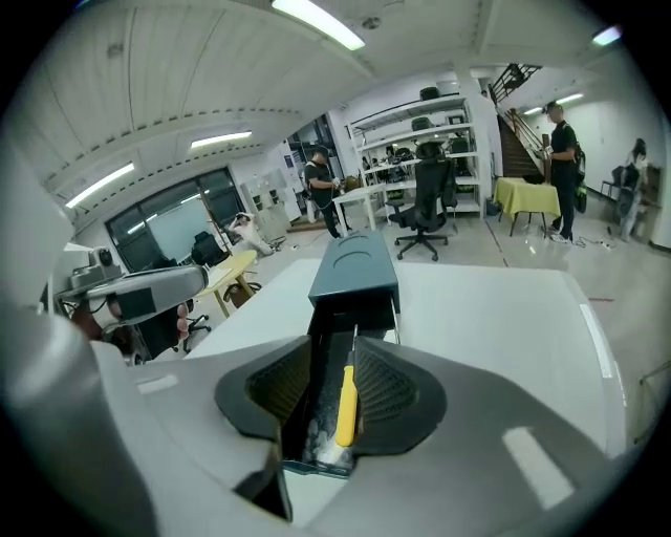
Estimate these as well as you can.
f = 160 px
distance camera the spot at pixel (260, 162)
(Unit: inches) about 164.5in
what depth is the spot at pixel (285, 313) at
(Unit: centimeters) about 35.4cm
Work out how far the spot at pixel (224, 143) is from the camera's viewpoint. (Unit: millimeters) about 2838mm
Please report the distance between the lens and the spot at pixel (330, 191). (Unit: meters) about 2.262m
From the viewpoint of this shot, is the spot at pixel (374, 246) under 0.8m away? yes
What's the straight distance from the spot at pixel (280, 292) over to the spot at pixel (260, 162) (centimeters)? about 539.6cm
